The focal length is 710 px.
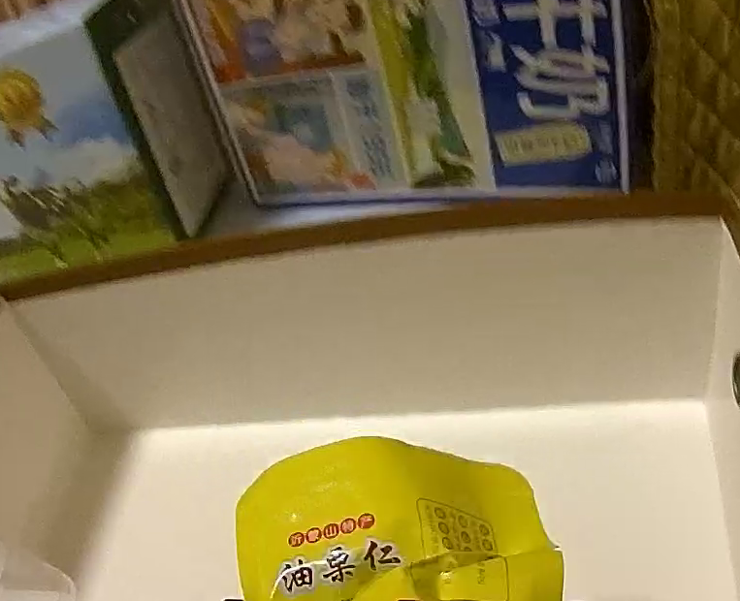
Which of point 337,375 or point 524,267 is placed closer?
point 524,267

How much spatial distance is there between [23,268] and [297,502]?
0.471m

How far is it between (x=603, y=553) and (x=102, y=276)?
25.3cm

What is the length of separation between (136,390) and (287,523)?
25.3 centimetres

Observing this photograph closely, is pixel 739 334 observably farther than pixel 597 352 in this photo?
No

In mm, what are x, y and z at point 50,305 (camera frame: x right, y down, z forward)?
(-158, -3, 338)

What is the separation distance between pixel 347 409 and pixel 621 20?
267 millimetres

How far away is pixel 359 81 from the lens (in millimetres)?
458

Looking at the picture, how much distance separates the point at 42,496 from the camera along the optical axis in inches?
13.74

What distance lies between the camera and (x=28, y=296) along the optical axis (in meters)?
0.337

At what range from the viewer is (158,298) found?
0.324 m

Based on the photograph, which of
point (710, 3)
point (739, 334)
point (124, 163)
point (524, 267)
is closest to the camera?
point (739, 334)

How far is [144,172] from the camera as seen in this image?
468 mm

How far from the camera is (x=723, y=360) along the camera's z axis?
10.78 inches

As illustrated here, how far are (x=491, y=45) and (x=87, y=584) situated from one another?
14.63 inches

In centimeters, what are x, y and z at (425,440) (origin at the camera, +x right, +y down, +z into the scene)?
(2.6, 6.7, 34.3)

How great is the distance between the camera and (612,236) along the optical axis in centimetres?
27.0

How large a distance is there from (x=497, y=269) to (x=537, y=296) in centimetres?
2.1

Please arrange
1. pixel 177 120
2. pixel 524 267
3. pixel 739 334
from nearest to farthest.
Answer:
pixel 739 334 < pixel 524 267 < pixel 177 120

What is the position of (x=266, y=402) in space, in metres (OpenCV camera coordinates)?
(-0.053, 0.051, 0.365)

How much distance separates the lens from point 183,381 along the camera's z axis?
36.1 centimetres

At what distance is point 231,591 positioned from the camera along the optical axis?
0.303 metres

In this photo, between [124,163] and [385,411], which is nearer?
[385,411]
